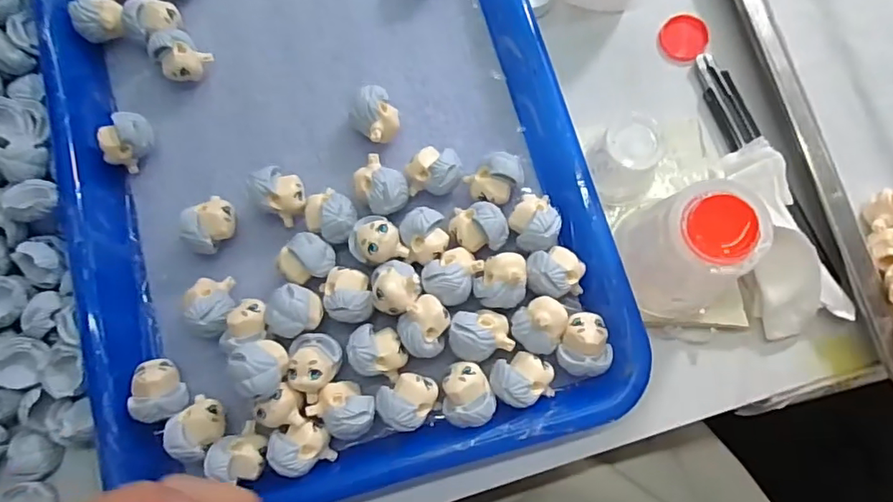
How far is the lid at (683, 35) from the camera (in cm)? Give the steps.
Opposite edges: (657, 38), (709, 38)
Actual size ≈ 2.8 cm
Size in pixels = 709 - 657 = 52 px
Focal length ≈ 540 px
Depth = focal length × actual size / size in pixels = 540 × 2.8 / 52 = 29.1 cm
